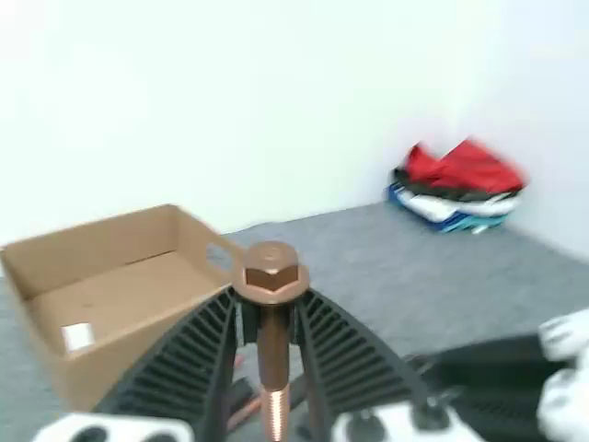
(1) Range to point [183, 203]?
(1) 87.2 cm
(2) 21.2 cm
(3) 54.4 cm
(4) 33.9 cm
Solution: (3)
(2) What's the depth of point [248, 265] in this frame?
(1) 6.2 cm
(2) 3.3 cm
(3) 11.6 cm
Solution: (3)
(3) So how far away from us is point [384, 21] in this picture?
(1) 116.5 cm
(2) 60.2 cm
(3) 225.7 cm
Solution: (2)
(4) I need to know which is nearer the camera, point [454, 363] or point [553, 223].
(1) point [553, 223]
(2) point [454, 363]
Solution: (2)
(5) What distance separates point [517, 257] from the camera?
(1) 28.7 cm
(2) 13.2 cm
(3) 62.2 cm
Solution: (3)
